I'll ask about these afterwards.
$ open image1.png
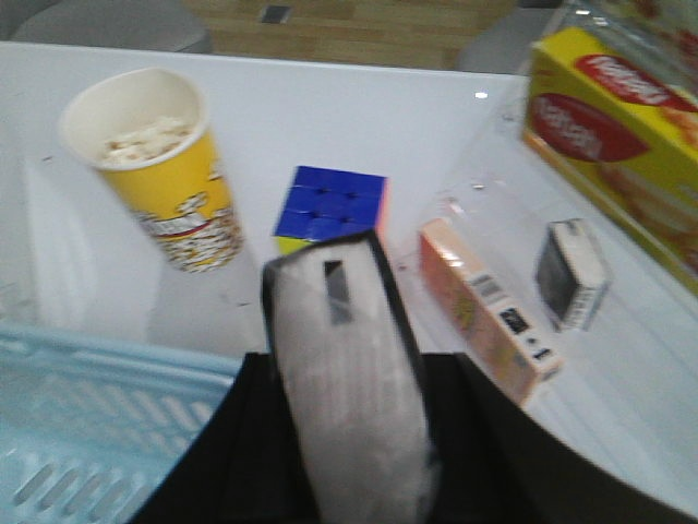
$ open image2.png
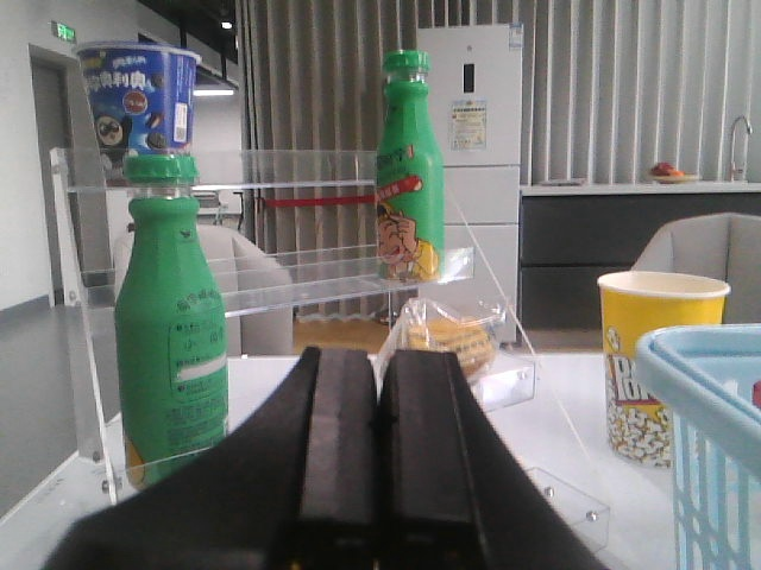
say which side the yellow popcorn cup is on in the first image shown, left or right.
left

